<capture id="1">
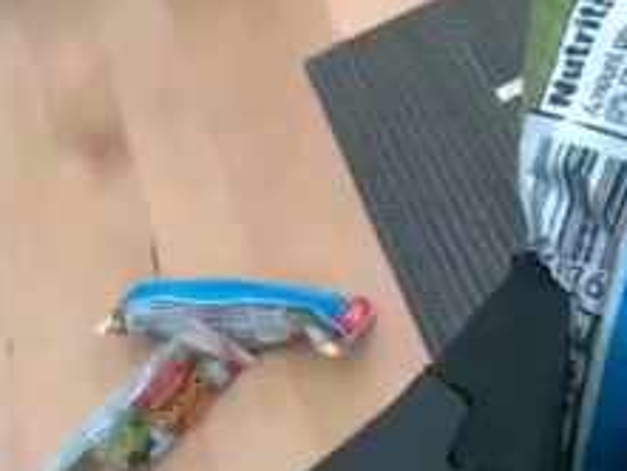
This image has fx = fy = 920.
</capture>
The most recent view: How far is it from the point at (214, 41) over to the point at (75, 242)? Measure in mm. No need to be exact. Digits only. 149
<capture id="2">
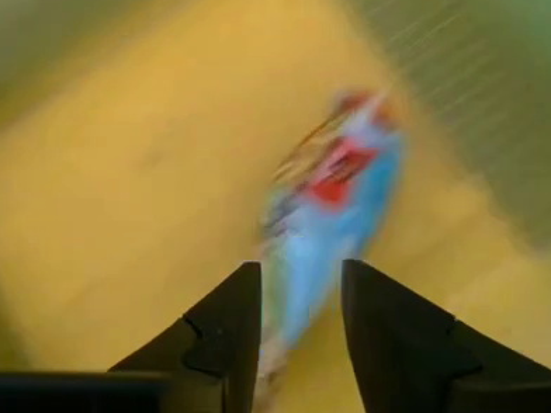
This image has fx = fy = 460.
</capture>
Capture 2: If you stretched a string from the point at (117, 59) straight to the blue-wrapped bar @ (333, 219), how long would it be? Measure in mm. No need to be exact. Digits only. 120
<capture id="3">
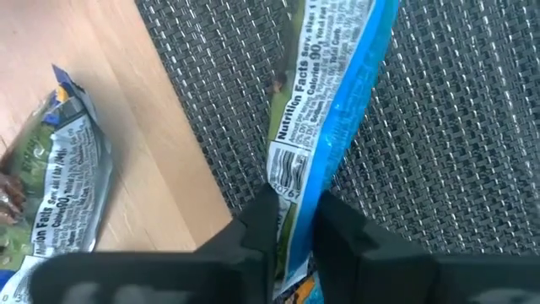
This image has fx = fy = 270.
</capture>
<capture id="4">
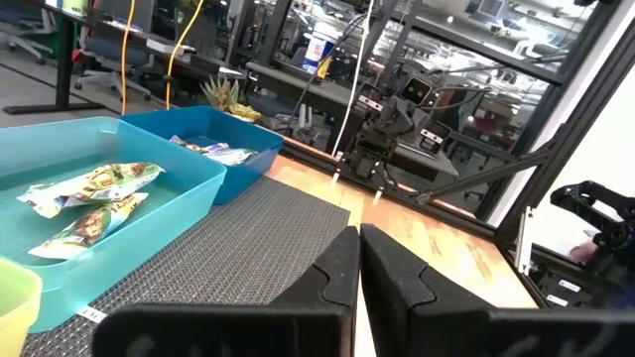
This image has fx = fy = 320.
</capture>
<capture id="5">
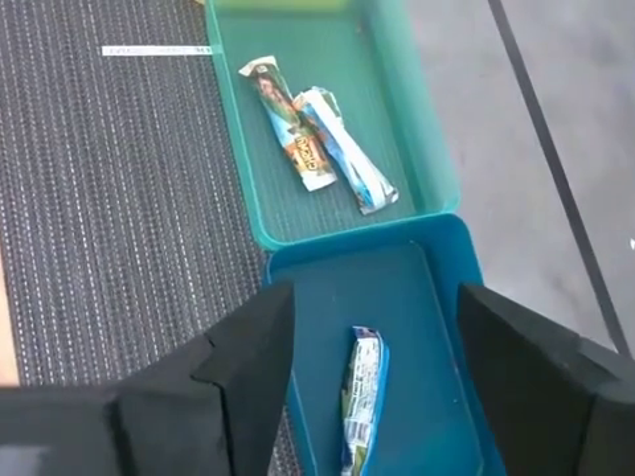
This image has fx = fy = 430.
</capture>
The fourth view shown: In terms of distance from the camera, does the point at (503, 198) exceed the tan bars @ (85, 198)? Yep.
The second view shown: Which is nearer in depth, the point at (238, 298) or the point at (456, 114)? point at (238, 298)
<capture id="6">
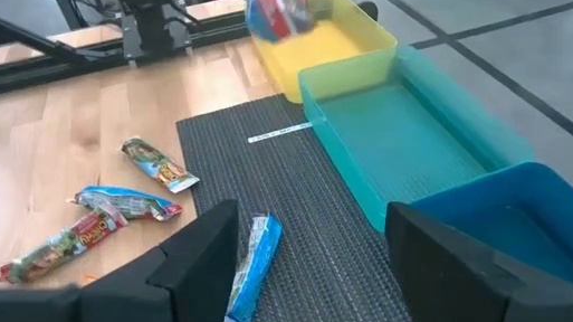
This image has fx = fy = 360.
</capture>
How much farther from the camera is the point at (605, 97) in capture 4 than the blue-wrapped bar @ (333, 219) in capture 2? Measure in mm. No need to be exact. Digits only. 473
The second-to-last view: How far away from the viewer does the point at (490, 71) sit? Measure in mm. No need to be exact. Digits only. 1657
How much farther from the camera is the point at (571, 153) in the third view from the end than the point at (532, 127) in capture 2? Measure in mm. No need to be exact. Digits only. 481
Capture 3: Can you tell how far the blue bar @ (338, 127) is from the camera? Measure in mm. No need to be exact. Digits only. 87
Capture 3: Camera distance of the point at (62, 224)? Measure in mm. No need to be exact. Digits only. 110
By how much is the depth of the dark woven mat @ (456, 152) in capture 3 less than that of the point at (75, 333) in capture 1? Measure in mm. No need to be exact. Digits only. 430
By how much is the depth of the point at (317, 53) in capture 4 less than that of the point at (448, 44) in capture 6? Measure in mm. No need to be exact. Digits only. 747
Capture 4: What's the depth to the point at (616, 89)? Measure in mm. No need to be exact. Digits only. 628
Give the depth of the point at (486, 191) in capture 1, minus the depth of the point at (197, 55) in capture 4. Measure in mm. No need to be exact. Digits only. -1541
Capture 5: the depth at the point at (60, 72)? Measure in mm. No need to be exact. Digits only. 368
